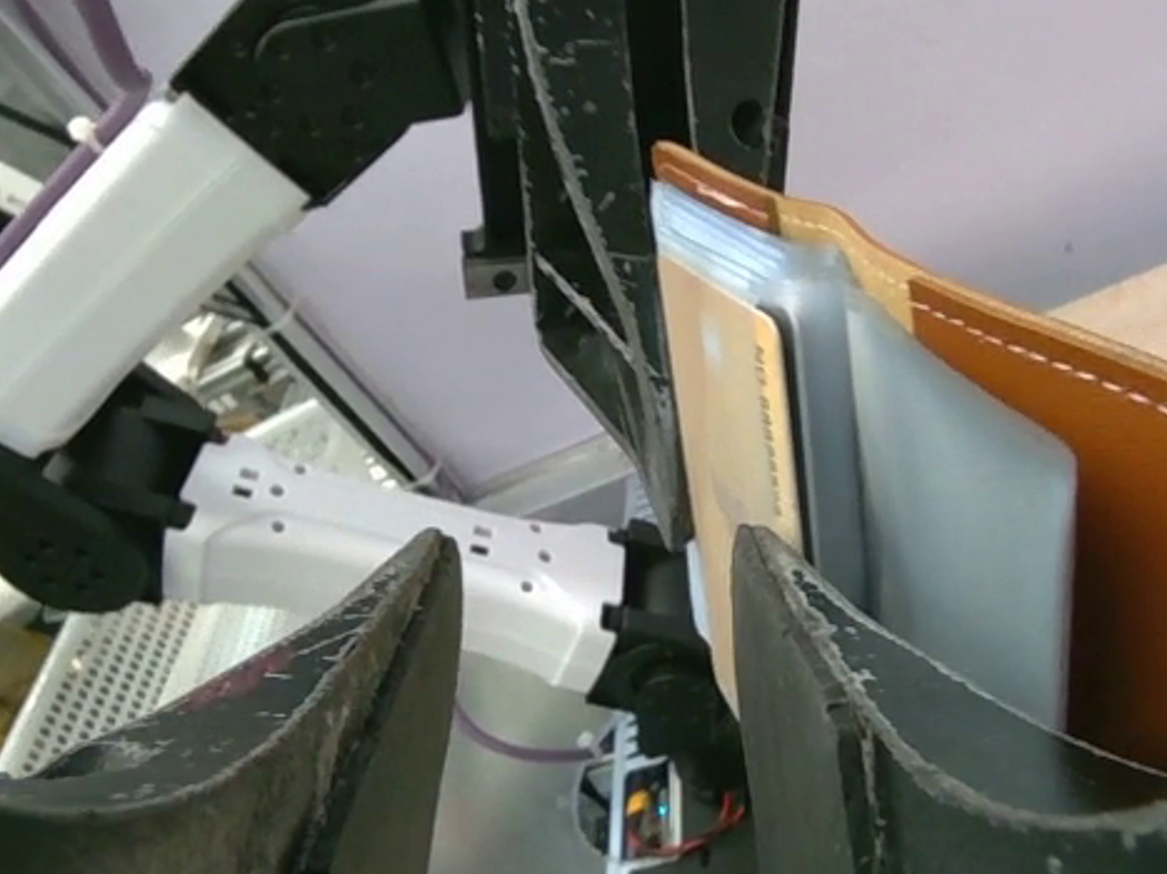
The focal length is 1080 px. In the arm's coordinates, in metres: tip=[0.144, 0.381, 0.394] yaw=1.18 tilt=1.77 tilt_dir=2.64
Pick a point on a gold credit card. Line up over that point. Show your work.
Gold credit card: at (723, 348)
Going straight down, the gripper lands: below the image
Offset right in the image ≈ 0.025 m
Offset up in the image ≈ 0.024 m
Image right, in the arm's axes = (cos(yaw), sin(yaw)) = (cos(1.18), sin(1.18)) = (0.381, 0.925)
Image up, in the arm's axes = (-sin(yaw), cos(yaw)) = (-0.925, 0.381)
Move = offset right × image right + offset up × image up = 0.025 × (0.381, 0.925) + 0.024 × (-0.925, 0.381) = (-0.013, 0.032) m
New position = tip + move = (0.144, 0.381) + (-0.013, 0.032) = (0.131, 0.413) m
Length of the move = √((-0.013)² + 0.032²) = 0.035 m
Lined up to begin with (within 0.02 m)? 0.035 ≥ 0.02, so no
